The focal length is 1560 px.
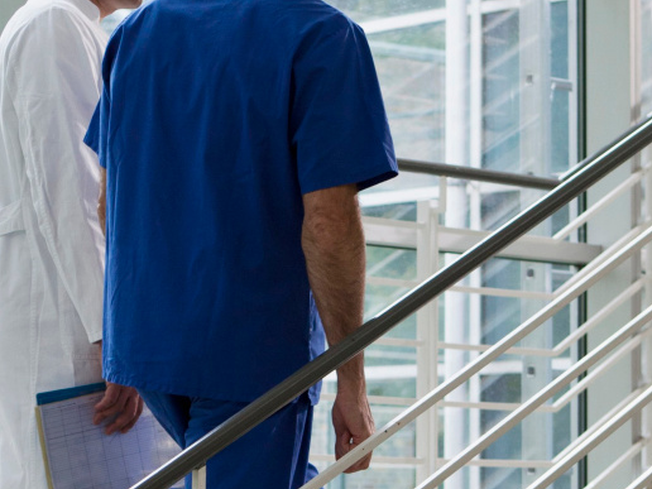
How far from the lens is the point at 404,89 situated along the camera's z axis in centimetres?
508

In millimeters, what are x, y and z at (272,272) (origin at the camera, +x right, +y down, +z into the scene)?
(-67, 35, 1956)

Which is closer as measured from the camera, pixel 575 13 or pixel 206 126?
pixel 206 126

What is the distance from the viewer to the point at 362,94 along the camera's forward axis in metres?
1.94

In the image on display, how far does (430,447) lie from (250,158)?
1.99 m

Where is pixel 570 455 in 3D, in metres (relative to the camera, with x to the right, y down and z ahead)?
(0.39, 0.34, 2.53)

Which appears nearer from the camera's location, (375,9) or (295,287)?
(295,287)

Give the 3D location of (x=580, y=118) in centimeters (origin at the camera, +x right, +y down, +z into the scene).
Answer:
(86, -43, 539)

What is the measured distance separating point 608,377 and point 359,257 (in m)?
3.45

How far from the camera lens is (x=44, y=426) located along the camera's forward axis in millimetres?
2138

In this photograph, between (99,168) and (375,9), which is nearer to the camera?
(99,168)

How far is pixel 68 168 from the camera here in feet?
7.24

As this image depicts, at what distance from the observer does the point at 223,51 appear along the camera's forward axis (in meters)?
1.97

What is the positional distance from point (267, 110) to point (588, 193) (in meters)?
3.62

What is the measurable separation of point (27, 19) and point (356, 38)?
0.57 m

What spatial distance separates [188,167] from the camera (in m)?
1.99

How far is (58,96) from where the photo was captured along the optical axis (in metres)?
2.22

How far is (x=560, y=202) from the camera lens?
88.1 inches

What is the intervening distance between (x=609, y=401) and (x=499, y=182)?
1173 millimetres

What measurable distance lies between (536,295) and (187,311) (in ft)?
7.84

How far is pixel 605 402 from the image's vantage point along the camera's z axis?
5224 millimetres
